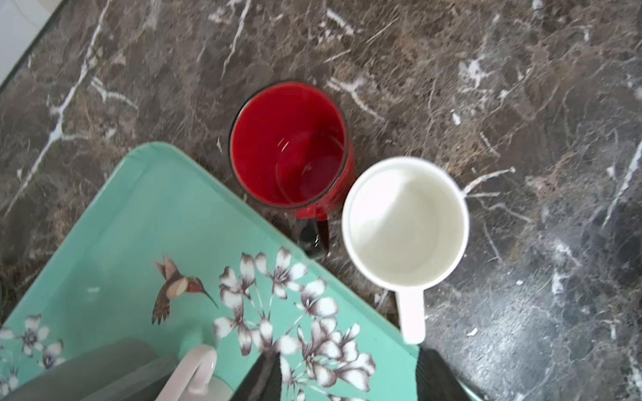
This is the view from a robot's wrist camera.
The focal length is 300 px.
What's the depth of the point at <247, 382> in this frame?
Roughly 3.2 inches.
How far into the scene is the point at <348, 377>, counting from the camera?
Roughly 10.3 inches.
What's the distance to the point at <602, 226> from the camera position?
Roughly 9.3 inches.
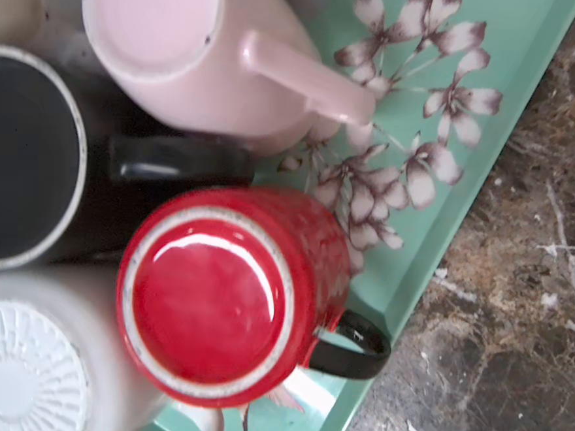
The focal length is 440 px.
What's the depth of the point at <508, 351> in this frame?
Roughly 9.0 inches.
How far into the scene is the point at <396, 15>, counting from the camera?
Roughly 9.4 inches.
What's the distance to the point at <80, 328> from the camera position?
Roughly 7.6 inches.
